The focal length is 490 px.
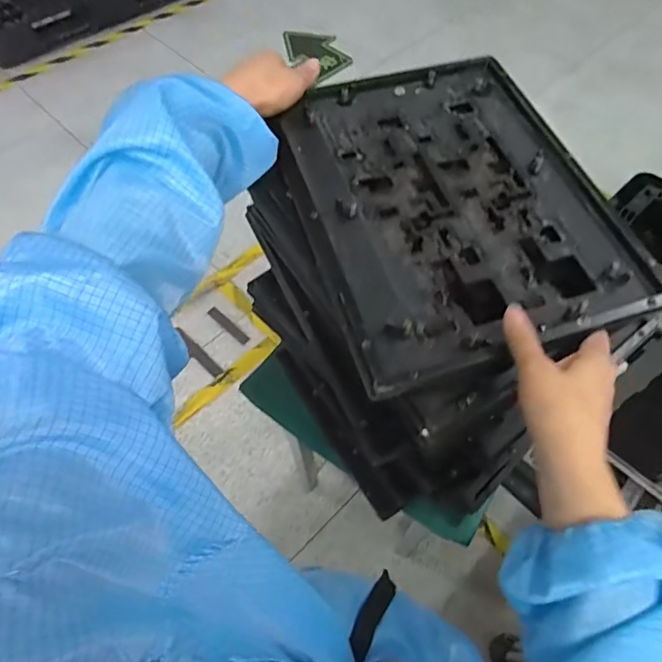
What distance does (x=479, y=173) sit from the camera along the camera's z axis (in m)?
0.475

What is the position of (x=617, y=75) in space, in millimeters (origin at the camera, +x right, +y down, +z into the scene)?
(1110, -987, 1856)

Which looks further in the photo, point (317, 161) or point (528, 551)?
point (317, 161)

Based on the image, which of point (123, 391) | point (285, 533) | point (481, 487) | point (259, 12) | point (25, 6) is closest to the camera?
point (123, 391)

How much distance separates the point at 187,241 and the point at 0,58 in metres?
2.078

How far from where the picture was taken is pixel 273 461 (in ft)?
4.003

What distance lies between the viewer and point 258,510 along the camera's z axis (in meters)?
1.125

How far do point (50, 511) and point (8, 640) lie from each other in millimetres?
50

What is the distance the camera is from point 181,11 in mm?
2082

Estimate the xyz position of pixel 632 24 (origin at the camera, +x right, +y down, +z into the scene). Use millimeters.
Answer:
(1210, -1226, 1925)

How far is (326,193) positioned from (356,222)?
0.041 metres

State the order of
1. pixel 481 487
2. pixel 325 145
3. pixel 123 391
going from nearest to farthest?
pixel 123 391, pixel 325 145, pixel 481 487

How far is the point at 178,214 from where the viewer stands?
13.55 inches

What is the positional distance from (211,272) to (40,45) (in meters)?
1.241

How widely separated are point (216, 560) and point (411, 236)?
30.4 cm

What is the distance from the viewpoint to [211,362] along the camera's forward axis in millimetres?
1336

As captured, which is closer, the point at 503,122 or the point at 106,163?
the point at 106,163

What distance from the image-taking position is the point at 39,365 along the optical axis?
0.242 meters

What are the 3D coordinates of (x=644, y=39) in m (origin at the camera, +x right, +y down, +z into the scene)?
(1.245, -1.156, 1.905)

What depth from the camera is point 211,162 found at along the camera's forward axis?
1.323 ft

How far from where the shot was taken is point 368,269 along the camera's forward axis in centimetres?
42.1

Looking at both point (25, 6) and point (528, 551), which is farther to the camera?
point (25, 6)

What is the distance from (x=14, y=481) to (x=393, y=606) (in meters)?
0.436
